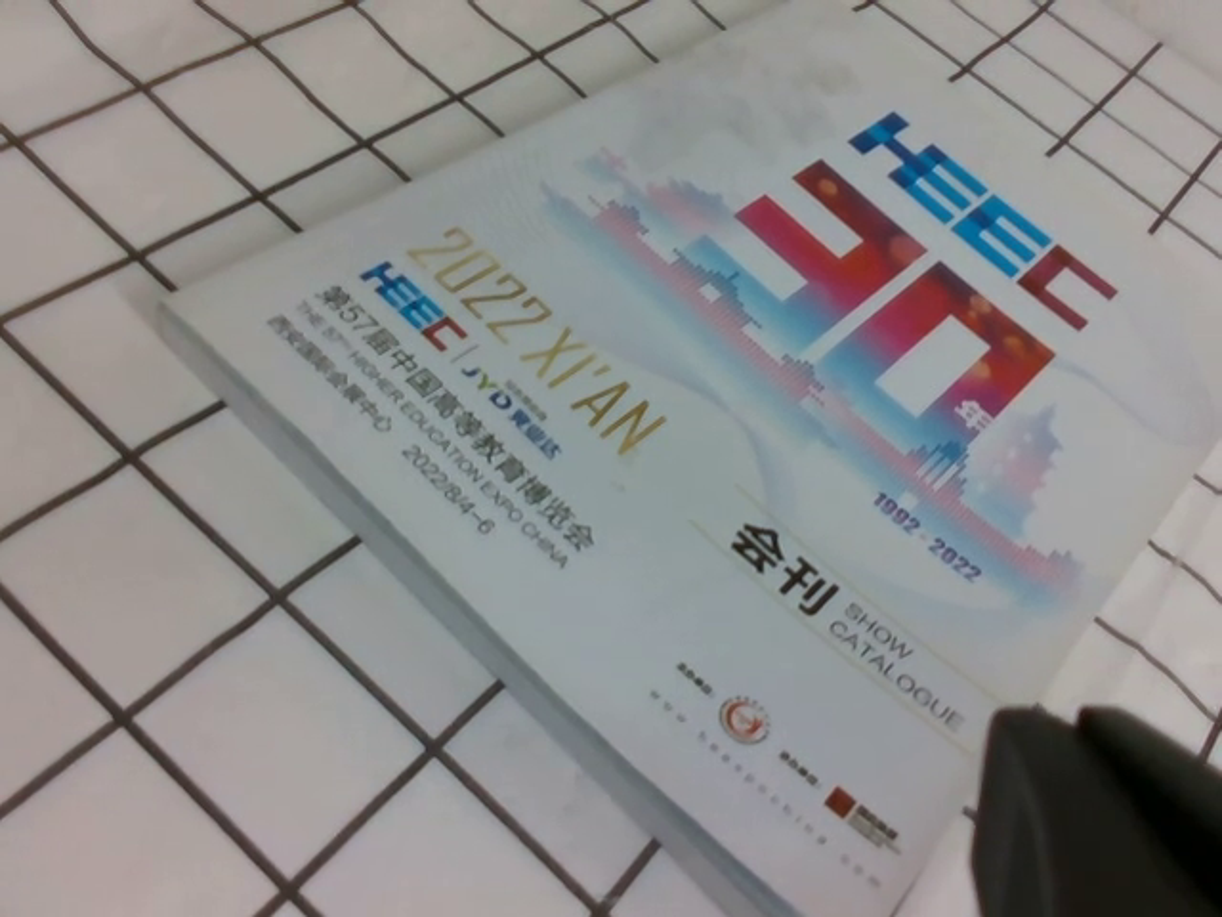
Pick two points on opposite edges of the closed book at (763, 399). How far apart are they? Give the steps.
Physical size ≈ 21.5 cm
Endpoints: (506, 142), (1049, 685)
Apparent size = √((1049 − 506)² + (685 − 142)²) = 768 px
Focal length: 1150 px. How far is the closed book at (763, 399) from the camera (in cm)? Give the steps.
Distance = focal length × physical size / apparent size = 1150 × 21.5 / 768 = 32.2 cm
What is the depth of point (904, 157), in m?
0.40
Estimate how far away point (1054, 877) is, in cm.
8.7
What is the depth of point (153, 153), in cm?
31.6
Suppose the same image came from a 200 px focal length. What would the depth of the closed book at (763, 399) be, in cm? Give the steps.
Distance = focal length × physical size / apparent size = 200 × 21.5 / 768 = 5.6 cm
